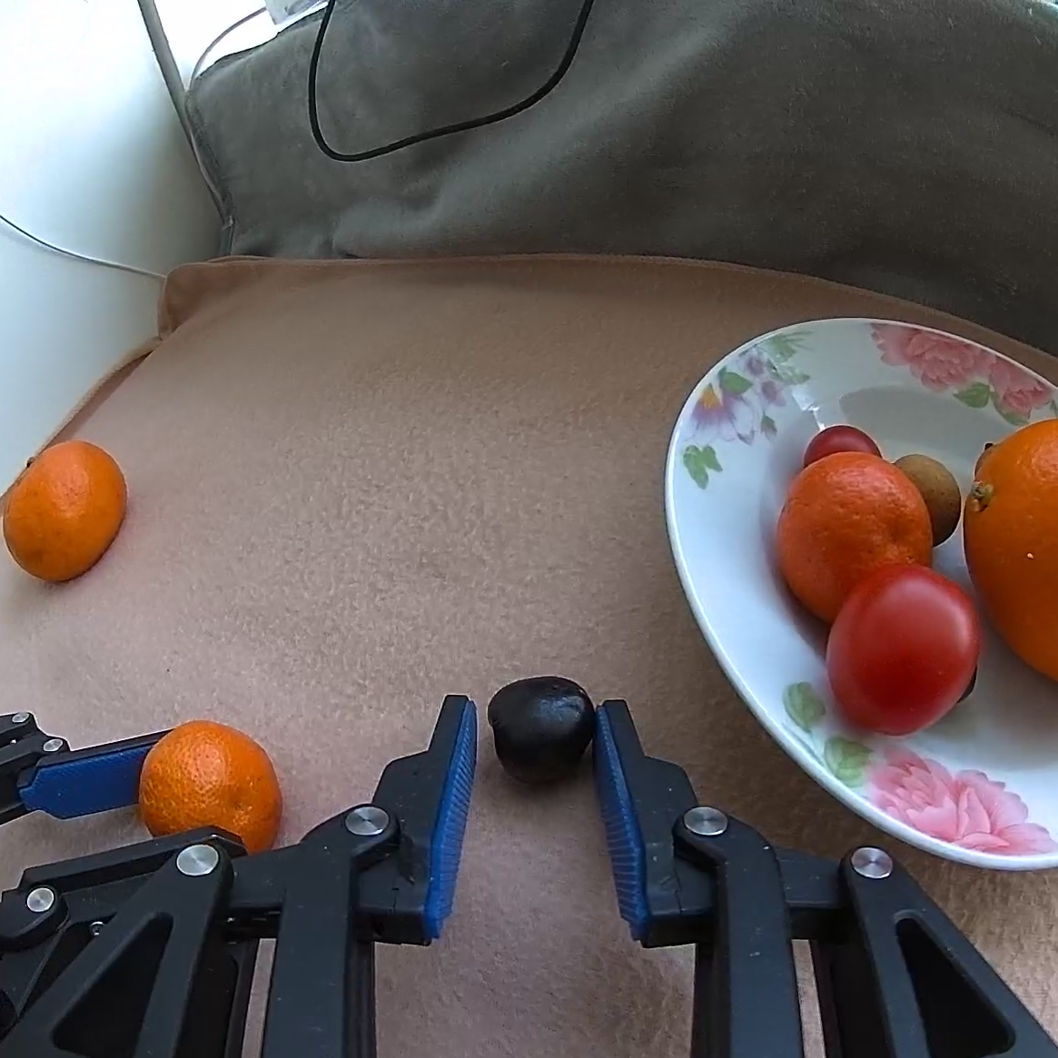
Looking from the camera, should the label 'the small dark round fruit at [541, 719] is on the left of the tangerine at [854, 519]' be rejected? no
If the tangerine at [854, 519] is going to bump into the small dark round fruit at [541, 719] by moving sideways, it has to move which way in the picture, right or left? left
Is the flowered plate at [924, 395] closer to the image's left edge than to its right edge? no
